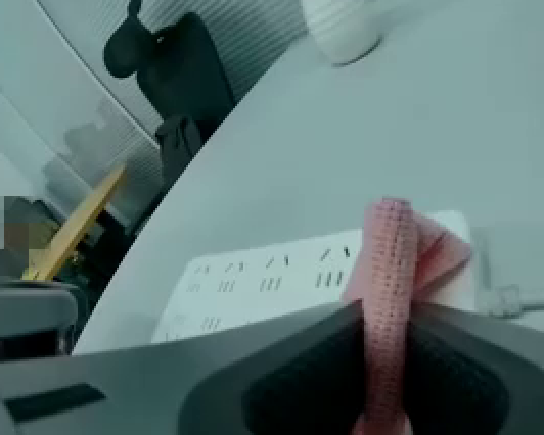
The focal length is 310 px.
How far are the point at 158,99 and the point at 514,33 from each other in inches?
49.14

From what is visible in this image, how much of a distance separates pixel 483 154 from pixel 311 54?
0.582 m

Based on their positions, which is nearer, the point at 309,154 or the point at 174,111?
the point at 309,154

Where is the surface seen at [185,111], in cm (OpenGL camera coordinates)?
(-33.0, 37.0, -112.6)

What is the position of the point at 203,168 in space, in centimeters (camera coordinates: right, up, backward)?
(-11.9, 8.1, -55.0)

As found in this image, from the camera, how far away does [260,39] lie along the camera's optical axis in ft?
3.159

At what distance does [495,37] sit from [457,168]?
7.23 inches

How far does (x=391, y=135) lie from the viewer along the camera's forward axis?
0.238 m

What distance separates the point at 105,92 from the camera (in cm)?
152.2

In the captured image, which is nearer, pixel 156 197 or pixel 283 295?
pixel 283 295

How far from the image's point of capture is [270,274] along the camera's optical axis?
0.626ft

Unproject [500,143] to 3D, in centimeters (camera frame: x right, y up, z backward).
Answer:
(14.1, 4.3, -15.4)

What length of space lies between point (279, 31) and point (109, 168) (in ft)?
5.398

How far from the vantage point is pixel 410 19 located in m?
0.400

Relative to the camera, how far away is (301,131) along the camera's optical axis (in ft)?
1.220

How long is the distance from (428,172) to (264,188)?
186 millimetres

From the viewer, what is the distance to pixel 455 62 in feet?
0.783

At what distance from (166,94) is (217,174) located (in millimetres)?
842

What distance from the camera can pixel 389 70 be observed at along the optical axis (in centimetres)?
32.1

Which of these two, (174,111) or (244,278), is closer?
(244,278)

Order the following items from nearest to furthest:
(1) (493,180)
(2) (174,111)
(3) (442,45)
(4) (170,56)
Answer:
1. (1) (493,180)
2. (3) (442,45)
3. (4) (170,56)
4. (2) (174,111)

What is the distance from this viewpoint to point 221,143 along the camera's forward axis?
57.5 centimetres

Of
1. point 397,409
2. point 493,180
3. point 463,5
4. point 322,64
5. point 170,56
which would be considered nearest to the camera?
point 397,409
